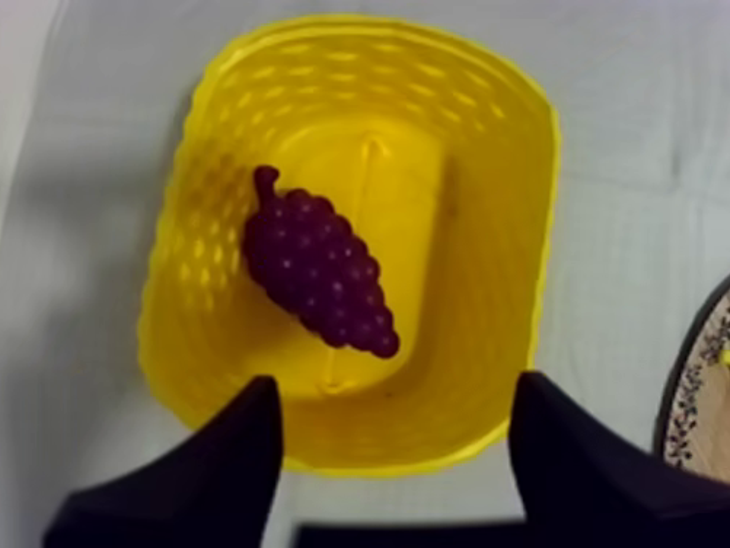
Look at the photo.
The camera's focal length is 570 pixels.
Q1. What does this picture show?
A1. A purple toy bunch of grapes lies in a yellow plastic basket on a pale surface, with dark gripper fingers at the bottom and part of a patterned round item at the right.

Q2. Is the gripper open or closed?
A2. The gripper is open.

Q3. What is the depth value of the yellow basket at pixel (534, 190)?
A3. 285mm

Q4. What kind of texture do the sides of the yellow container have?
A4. A woven, basket-like texture

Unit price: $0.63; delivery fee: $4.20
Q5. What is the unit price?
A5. $0.63

